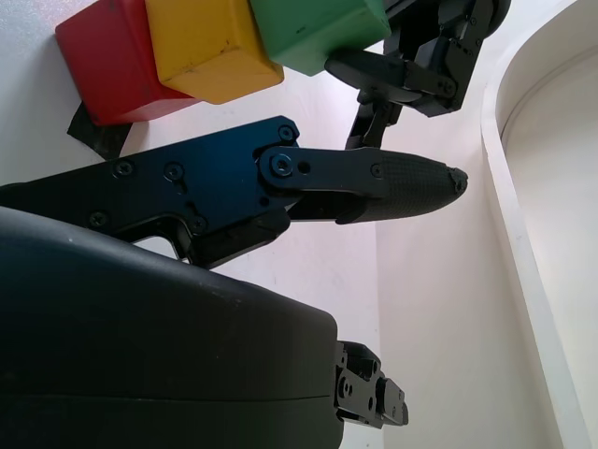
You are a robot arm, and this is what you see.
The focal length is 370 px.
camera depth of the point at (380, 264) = 21.3 in
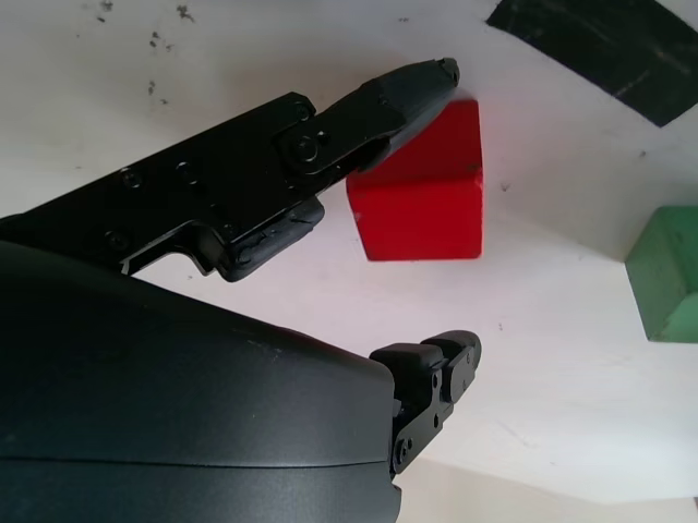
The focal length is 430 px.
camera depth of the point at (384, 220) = 5.4 in
